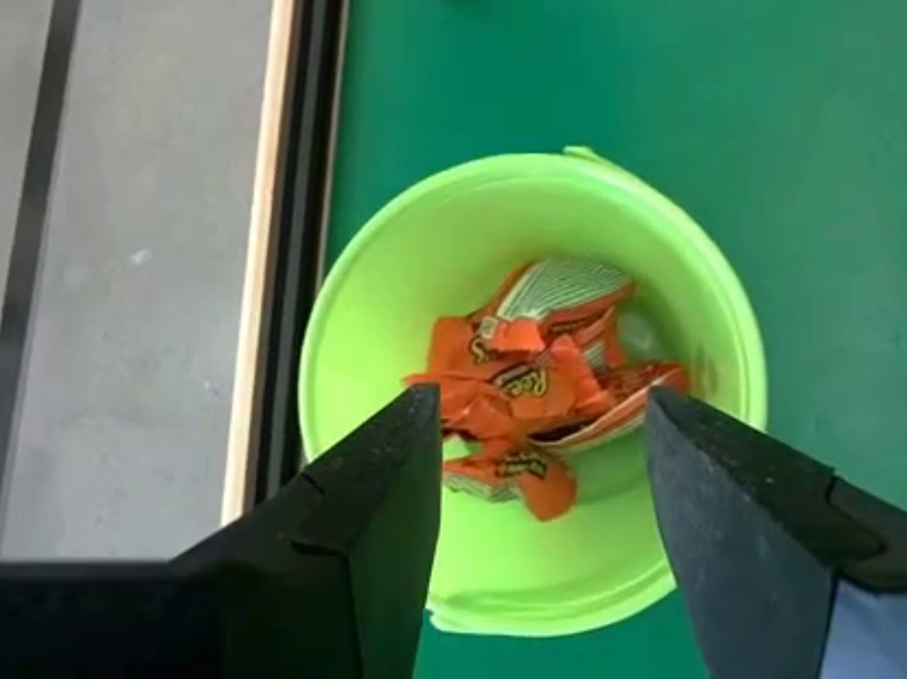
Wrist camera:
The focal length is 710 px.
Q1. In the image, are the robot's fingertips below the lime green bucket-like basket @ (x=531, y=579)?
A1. No

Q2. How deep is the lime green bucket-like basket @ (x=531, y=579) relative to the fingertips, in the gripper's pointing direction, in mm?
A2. Approximately 99 mm

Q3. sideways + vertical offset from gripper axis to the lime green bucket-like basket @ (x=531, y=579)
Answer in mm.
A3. Right 6 mm / down 121 mm

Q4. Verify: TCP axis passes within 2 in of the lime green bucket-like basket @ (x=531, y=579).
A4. No

